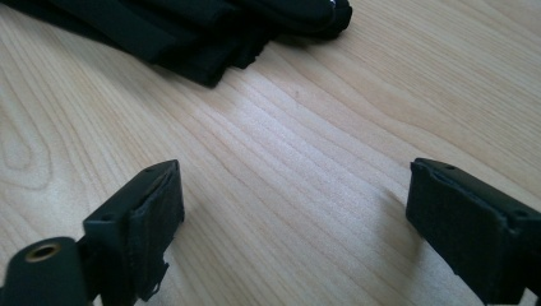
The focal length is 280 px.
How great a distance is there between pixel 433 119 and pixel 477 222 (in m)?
0.070

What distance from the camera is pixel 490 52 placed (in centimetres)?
14.2

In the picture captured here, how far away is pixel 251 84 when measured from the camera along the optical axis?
131 millimetres

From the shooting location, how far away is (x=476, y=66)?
0.137 meters

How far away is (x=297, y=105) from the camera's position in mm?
125

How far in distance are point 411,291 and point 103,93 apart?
148 millimetres

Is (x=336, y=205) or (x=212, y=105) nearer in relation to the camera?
(x=336, y=205)

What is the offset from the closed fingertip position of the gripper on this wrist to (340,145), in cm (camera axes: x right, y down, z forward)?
(2.0, -0.9, 0.2)

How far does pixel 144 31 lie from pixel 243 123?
61mm

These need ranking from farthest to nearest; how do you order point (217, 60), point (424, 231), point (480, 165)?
point (217, 60) > point (480, 165) > point (424, 231)

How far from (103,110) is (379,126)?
0.122 m

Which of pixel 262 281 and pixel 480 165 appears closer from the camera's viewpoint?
pixel 262 281

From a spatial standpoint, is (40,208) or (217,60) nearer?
(40,208)

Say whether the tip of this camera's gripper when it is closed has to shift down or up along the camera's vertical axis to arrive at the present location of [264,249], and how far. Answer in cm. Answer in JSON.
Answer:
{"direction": "down", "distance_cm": 2.7}

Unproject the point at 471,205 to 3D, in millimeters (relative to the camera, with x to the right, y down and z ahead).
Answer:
(47, 12, 64)

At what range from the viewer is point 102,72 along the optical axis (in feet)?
0.443

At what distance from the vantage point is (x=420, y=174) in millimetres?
81

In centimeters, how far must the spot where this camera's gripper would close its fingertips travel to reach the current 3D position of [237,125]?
3.0

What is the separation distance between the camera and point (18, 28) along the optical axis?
15.1cm

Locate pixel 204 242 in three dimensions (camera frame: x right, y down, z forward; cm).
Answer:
(-2.3, 3.1, 9.6)

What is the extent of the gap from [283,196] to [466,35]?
5.36 inches

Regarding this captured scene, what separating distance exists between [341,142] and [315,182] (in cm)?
2.2

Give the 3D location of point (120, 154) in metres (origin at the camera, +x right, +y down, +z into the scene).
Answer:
(-0.061, 0.001, 0.113)

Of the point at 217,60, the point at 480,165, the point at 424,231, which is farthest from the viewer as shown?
the point at 217,60

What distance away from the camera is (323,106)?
4.91 inches

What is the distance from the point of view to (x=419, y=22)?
0.154 metres

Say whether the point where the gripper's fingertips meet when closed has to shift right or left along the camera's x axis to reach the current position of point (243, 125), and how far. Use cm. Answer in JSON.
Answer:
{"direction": "left", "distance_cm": 2.0}
